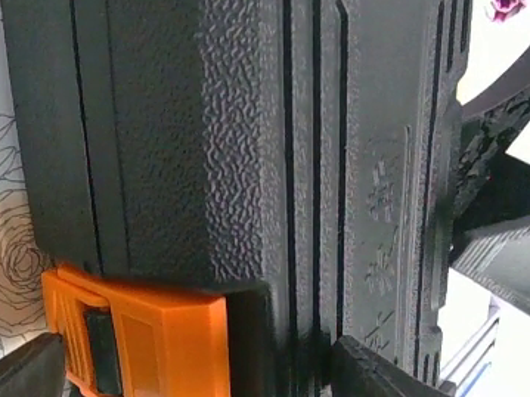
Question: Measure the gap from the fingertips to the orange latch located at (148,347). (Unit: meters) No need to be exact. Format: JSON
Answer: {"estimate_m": 0.03}

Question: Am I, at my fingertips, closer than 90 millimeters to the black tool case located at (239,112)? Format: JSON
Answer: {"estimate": true}

